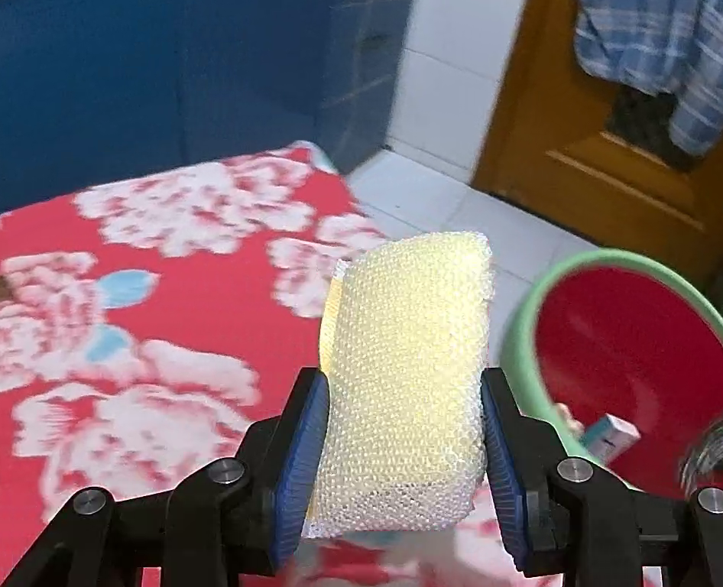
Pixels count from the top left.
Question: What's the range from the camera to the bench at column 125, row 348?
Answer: 23.5 centimetres

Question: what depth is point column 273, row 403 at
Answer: 22.7 centimetres

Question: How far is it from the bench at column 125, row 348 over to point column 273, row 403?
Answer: 8.9 centimetres

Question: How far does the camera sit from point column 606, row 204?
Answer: 114.5 centimetres

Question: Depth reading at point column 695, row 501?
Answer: 6.1 centimetres

